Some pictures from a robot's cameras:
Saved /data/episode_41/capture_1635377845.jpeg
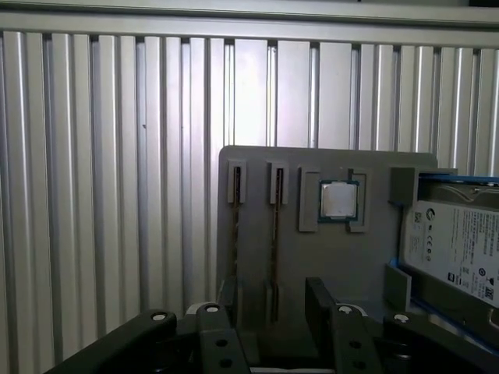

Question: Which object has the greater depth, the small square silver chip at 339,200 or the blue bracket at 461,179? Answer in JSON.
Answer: {"value": "small square silver chip"}

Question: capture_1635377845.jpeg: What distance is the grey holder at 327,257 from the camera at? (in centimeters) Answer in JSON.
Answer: {"value_cm": 28.8}

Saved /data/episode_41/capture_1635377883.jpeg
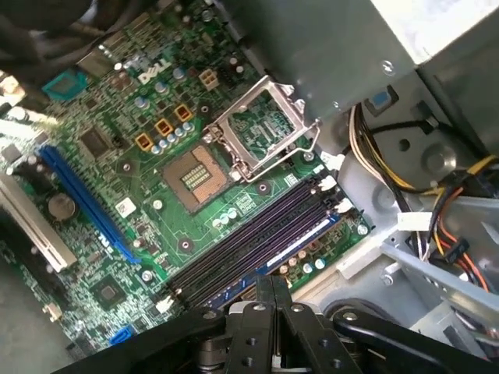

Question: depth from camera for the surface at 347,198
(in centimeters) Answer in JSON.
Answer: {"value_cm": 22.8}

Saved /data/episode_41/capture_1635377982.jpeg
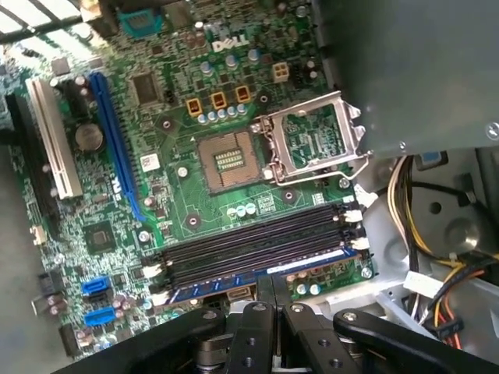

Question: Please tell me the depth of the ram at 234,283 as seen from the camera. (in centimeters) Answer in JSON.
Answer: {"value_cm": 21.7}

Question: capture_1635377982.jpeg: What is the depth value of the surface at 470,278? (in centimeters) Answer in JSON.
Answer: {"value_cm": 20.3}

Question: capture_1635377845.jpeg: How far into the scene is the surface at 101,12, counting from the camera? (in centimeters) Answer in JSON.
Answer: {"value_cm": 27.0}

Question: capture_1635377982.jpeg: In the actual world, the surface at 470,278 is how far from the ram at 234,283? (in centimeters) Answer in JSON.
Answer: {"value_cm": 15.9}

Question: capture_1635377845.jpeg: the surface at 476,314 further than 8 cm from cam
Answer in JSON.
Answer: {"value": true}

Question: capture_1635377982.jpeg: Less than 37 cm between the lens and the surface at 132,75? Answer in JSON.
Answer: {"value": true}

